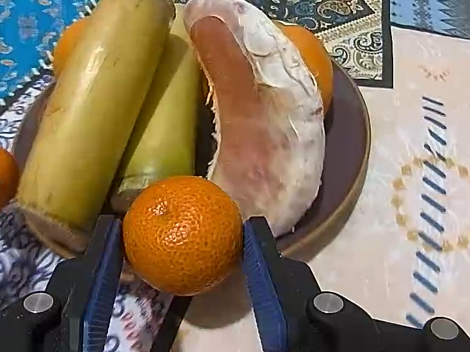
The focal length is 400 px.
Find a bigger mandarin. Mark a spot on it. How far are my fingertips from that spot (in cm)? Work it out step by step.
Where the fingertips would meet: at (181, 241), depth ≈ 12.9 cm
Bigger mandarin: at (184, 253), depth ≈ 10.8 cm
Ahead = object depth - fingertip depth = 10.8 - 12.9 = -2.1 cm
Right of the fingertips ≈ 0.0 cm
Down from the fingertips ≈ -0.2 cm
Straight-line distance = √(ahead² + right² + down²) = √((-2.1)² + 0.0² + (-0.2)²) = 2.1 cm
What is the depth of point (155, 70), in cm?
16.6
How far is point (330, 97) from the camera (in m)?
0.182
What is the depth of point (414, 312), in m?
0.134
